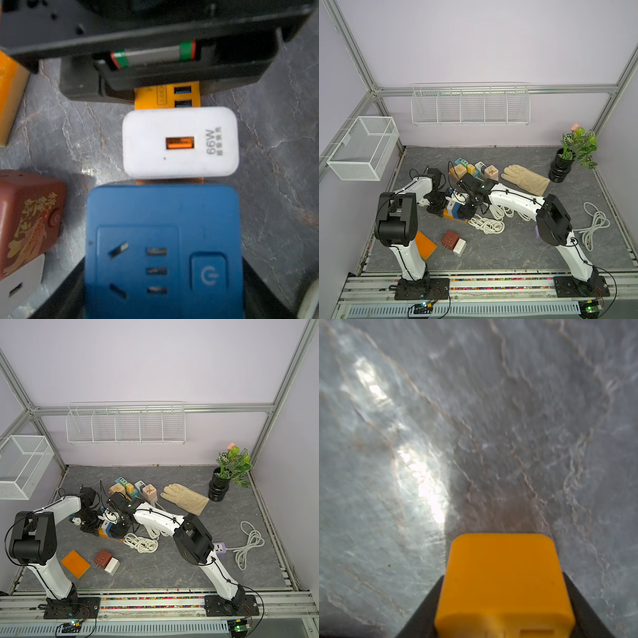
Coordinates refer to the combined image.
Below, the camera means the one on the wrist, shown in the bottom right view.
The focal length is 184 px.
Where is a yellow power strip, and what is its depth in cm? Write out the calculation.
Pixel: (503, 567)
Endpoints: (441, 589), (566, 589)
Apparent span = 566 - 441 = 125 px
Actual span ~ 4.6 cm
Distance = focal length * actual span / apparent span = 184 * 4.6 / 125 = 6.8 cm
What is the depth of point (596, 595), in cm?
11.3
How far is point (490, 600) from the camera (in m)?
0.062
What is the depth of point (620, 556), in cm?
9.5
